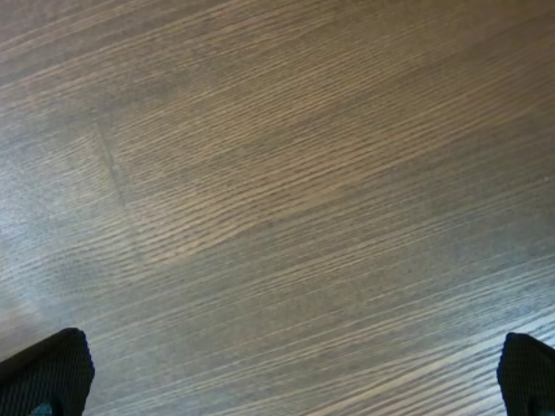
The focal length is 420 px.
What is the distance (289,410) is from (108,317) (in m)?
0.126

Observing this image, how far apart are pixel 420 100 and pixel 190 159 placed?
150mm

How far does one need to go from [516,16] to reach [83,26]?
27.8cm

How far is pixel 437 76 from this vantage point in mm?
260

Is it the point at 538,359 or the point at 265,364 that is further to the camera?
the point at 265,364

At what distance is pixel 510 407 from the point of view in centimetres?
9.0

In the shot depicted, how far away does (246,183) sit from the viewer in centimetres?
26.6

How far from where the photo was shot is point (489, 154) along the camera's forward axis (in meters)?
0.257

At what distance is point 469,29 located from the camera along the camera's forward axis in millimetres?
259

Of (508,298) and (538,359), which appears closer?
(538,359)

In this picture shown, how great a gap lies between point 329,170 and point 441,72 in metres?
0.095

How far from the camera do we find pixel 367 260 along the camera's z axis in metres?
0.261

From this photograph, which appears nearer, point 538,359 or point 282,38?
point 538,359

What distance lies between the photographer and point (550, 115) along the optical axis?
0.255 meters

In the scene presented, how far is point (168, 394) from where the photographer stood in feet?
0.877

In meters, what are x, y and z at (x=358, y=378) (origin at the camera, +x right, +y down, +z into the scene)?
(0.050, 0.105, 0.260)

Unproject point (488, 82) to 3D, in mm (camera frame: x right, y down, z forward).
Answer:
(133, -79, 258)

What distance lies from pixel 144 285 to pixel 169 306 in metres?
0.020

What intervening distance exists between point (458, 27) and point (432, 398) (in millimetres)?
233

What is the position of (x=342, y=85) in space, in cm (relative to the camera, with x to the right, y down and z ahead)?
(4.1, -7.8, 26.3)

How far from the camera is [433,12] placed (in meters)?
0.260
